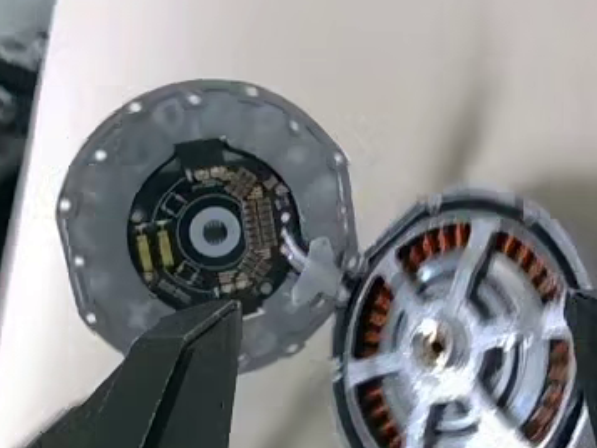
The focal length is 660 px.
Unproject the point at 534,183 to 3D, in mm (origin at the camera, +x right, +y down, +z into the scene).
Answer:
(73, -12, 200)

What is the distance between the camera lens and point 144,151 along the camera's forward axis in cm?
19.2

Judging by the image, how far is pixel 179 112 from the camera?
19.4 cm

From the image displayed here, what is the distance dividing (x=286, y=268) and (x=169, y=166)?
48 mm

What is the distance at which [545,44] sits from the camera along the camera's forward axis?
20.8cm

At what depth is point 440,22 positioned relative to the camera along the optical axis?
0.248 metres

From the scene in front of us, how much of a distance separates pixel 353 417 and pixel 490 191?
7.8 centimetres

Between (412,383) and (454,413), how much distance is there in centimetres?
1.7

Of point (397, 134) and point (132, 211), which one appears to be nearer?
point (132, 211)

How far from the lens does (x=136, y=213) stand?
196 millimetres

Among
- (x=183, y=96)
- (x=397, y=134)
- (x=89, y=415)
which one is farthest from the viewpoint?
(x=397, y=134)

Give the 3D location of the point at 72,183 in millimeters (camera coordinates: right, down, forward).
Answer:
(-62, -11, 185)

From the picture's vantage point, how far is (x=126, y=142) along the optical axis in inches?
7.44

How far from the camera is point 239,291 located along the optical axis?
0.683ft

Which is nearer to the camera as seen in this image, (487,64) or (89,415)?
(89,415)

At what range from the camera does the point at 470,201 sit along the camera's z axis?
0.187 m

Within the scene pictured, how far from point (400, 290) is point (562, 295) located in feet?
0.176

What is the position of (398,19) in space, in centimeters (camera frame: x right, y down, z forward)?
(4.1, -8.3, 26.8)

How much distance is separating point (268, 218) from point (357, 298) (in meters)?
0.038

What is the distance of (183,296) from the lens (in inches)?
7.99

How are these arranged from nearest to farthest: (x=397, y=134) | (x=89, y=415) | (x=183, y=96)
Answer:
(x=89, y=415), (x=183, y=96), (x=397, y=134)
